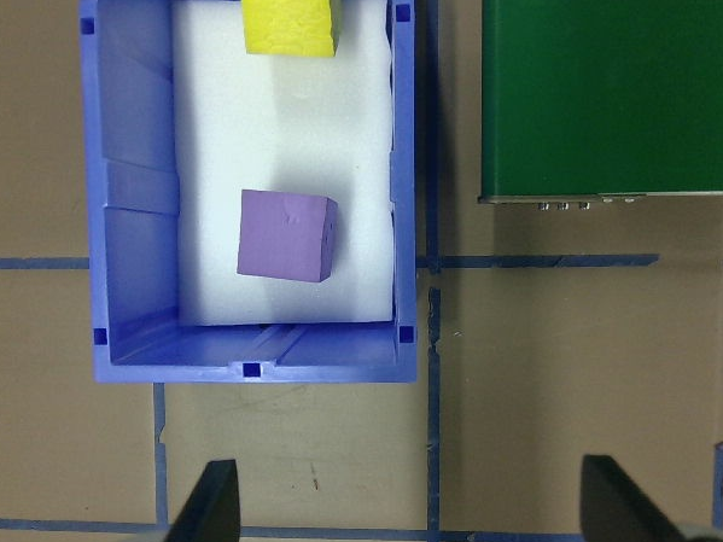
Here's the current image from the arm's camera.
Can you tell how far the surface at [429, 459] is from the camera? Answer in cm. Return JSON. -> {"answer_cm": 47.5}
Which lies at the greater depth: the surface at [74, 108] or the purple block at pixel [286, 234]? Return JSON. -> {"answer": "surface at [74, 108]"}
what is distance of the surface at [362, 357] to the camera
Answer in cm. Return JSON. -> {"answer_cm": 34.8}
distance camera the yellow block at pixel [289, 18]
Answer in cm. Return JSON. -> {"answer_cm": 37.3}
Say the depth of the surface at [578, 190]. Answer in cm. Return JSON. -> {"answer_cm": 38.3}
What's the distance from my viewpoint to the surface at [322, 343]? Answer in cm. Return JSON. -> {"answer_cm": 39.0}
